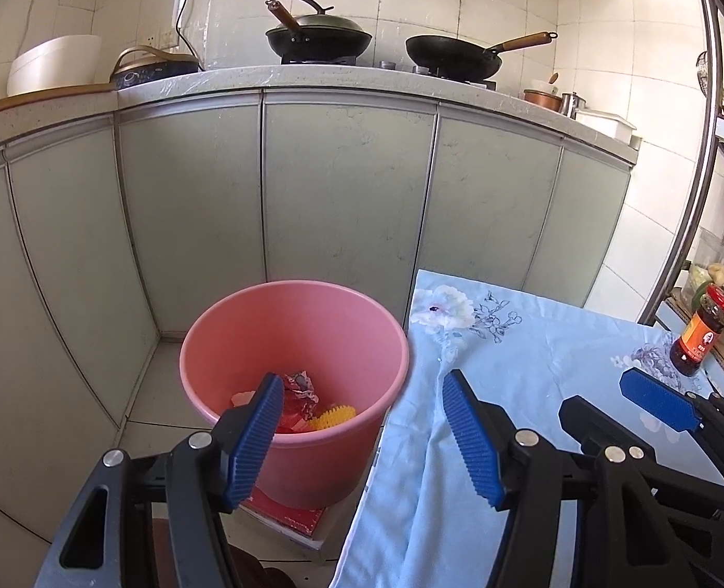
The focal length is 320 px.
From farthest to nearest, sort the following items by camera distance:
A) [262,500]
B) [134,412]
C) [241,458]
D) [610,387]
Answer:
[134,412] > [262,500] > [610,387] > [241,458]

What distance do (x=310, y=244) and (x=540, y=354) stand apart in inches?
23.95

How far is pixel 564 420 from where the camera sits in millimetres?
118

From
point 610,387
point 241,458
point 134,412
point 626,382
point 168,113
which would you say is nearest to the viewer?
point 241,458

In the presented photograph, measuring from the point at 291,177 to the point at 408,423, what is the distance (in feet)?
2.03

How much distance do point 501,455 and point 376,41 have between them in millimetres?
1345

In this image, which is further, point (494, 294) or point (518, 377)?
point (494, 294)

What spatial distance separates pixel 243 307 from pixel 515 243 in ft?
2.62

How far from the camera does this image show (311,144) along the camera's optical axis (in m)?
0.66

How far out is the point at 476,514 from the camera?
0.580ft

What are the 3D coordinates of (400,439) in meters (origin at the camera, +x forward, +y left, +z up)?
(0.222, -0.029, -0.109)

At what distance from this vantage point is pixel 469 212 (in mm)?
797

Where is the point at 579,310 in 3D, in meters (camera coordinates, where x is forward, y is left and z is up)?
(0.382, -0.311, -0.023)

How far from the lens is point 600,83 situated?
78.5 centimetres

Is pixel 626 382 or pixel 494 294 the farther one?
pixel 494 294

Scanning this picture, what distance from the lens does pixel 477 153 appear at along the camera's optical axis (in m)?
0.71

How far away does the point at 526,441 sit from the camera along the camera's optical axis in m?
0.07

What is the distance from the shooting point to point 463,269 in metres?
0.90

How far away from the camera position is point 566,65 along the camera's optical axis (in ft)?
3.07

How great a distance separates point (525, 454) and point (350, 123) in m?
0.71

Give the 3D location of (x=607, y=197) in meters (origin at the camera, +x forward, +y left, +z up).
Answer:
(0.811, -0.827, 0.328)

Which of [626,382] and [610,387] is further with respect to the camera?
[610,387]

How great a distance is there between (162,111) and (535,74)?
147.1cm
